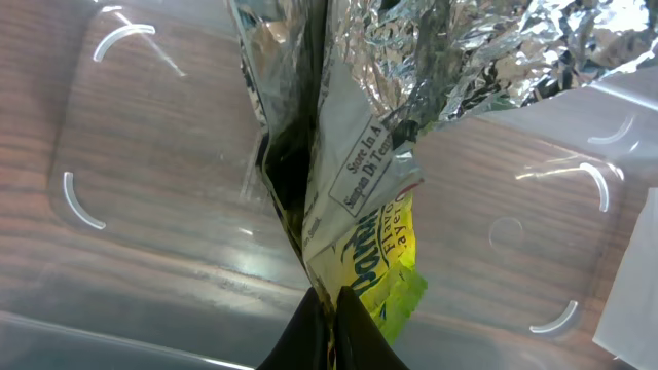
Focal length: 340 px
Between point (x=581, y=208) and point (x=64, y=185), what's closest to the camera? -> point (x=64, y=185)
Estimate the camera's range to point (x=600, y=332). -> 19.7 cm
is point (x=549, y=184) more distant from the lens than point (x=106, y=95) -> yes
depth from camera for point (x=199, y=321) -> 17.3 cm
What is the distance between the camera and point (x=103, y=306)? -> 16.8 cm
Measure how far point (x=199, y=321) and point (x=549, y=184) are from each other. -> 20.7 cm
